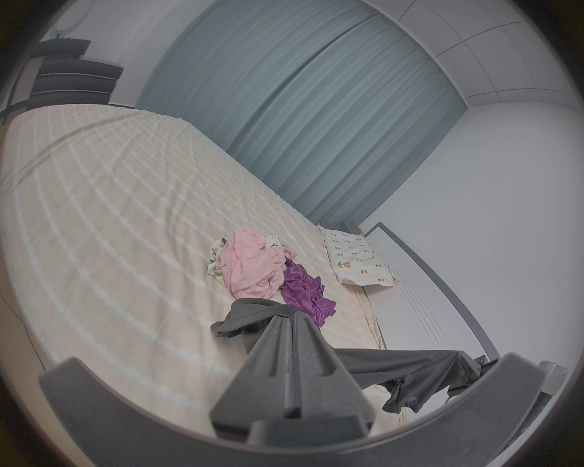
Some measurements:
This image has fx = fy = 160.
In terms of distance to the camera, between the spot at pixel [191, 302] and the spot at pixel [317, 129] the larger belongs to the spot at pixel [317, 129].
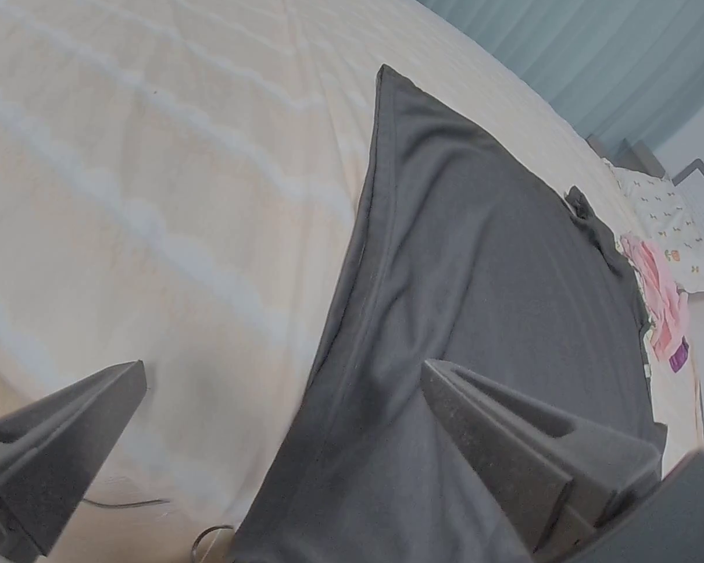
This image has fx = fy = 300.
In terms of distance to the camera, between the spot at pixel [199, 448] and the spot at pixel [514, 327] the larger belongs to the spot at pixel [514, 327].
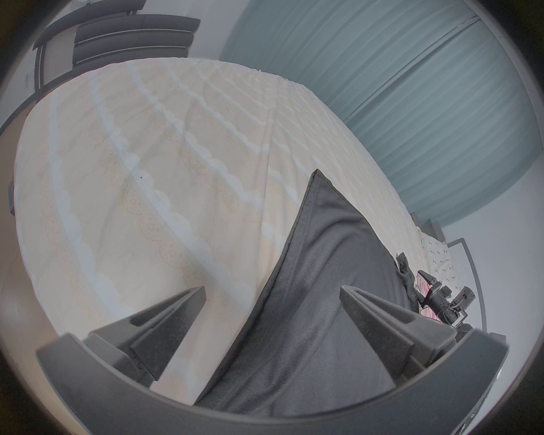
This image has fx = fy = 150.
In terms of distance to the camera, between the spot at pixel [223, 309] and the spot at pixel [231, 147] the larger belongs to the spot at pixel [231, 147].
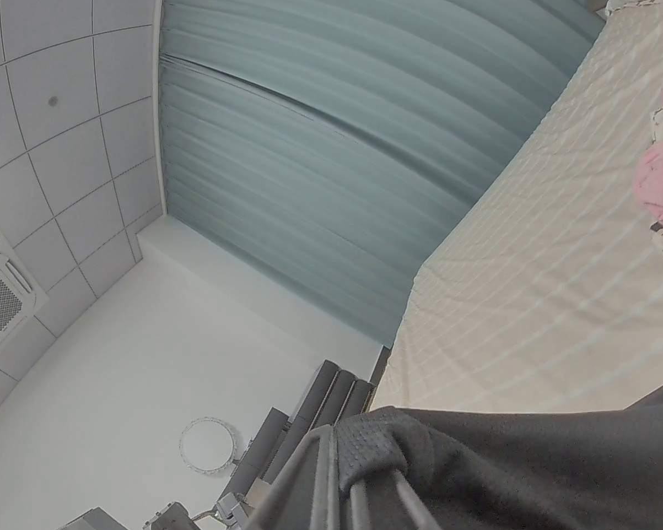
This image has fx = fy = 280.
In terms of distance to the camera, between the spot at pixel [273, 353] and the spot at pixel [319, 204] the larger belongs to the spot at pixel [273, 353].
